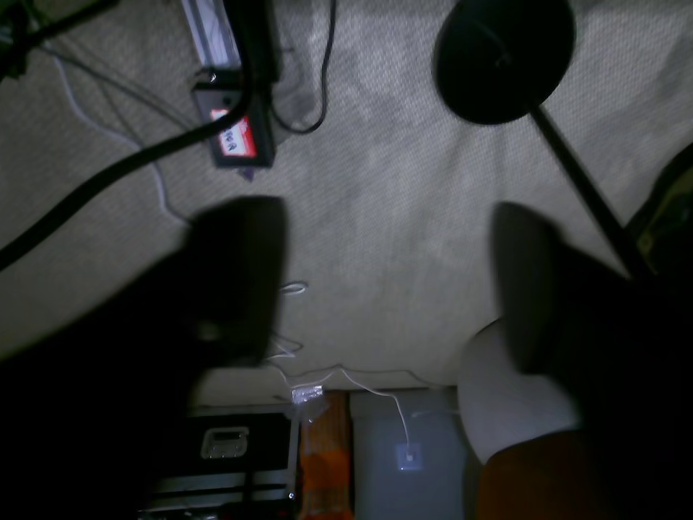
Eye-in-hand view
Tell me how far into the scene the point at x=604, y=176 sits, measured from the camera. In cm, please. Maybe 70.5 cm.
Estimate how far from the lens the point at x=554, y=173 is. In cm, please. The camera is 72.2 cm from the point at x=554, y=173.
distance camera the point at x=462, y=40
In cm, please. Roughly 55.4 cm.
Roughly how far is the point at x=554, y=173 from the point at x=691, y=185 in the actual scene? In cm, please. Close to 27.8 cm.
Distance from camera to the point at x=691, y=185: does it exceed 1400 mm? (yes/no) No.
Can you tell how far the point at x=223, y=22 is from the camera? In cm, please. Somewhere near 51.6 cm.
